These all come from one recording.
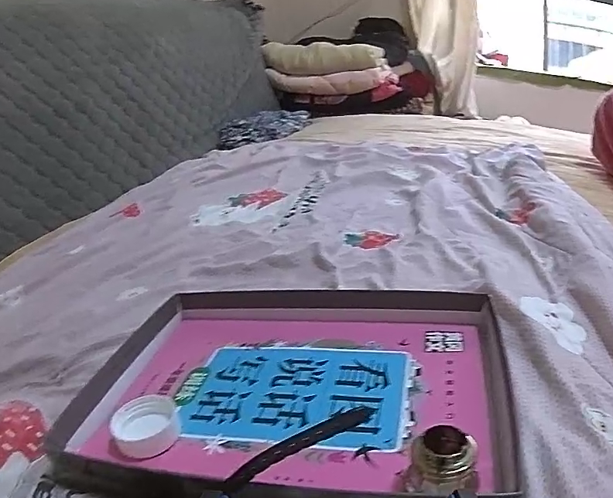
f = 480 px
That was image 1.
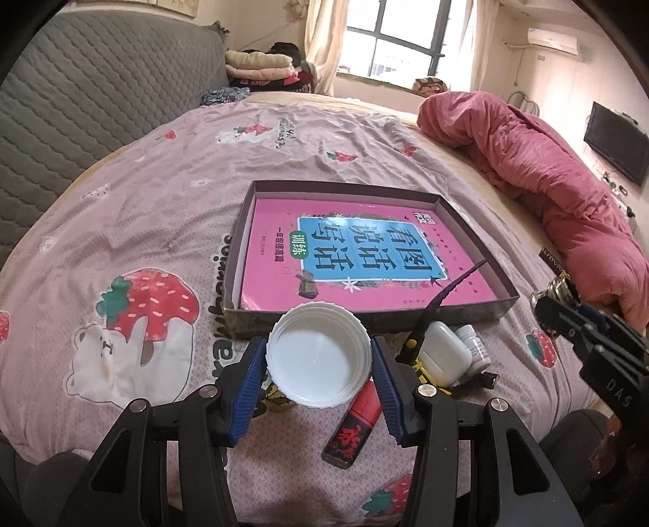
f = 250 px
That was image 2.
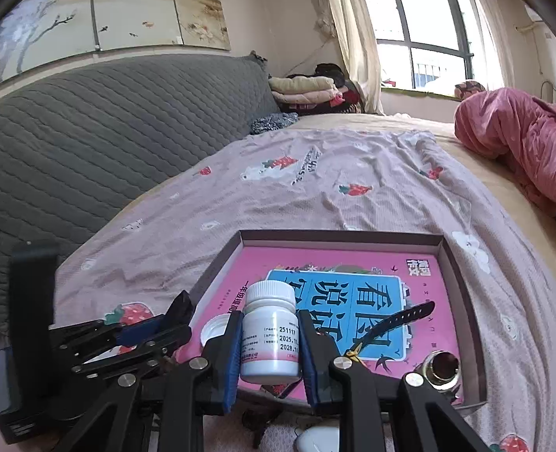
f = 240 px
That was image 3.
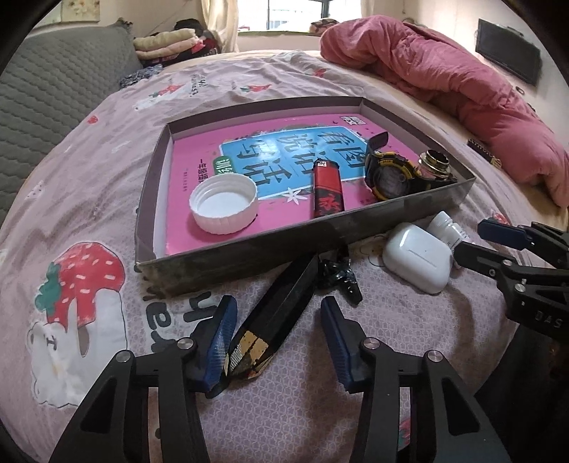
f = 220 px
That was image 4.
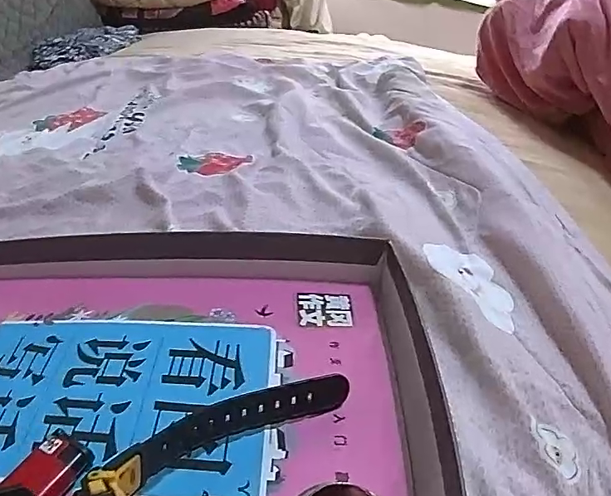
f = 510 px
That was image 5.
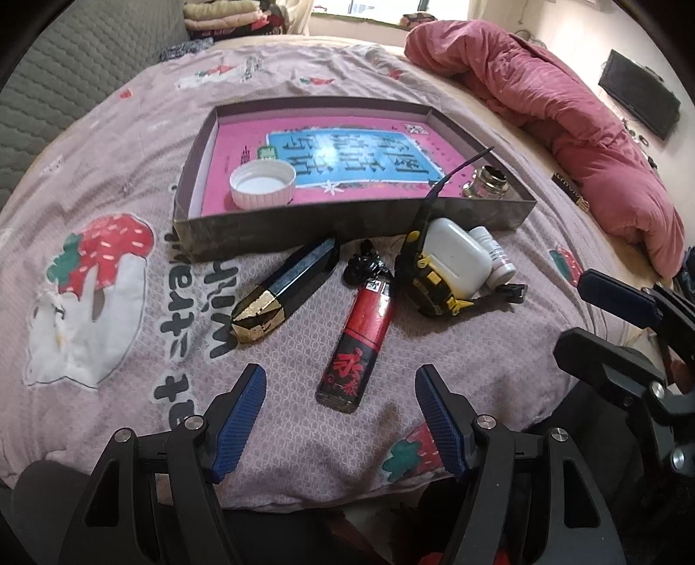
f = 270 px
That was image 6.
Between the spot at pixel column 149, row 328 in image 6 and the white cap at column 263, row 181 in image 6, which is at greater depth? the white cap at column 263, row 181 in image 6
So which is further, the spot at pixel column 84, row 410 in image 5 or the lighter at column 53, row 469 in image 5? the spot at pixel column 84, row 410 in image 5
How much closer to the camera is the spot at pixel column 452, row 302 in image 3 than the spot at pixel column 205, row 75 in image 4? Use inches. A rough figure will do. 11 inches
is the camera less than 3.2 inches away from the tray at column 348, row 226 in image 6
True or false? false
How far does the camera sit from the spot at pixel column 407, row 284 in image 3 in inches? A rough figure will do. 10 inches
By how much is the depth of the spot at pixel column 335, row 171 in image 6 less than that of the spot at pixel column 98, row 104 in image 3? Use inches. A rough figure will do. 12 inches
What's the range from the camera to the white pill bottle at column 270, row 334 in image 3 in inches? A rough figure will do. 4 inches
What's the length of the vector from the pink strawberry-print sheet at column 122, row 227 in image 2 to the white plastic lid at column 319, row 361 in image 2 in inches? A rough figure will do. 12 inches
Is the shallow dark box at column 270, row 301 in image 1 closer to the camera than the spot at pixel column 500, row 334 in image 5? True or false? false
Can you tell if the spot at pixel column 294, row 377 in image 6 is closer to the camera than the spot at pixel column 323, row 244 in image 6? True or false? true
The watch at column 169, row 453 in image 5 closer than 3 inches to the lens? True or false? false
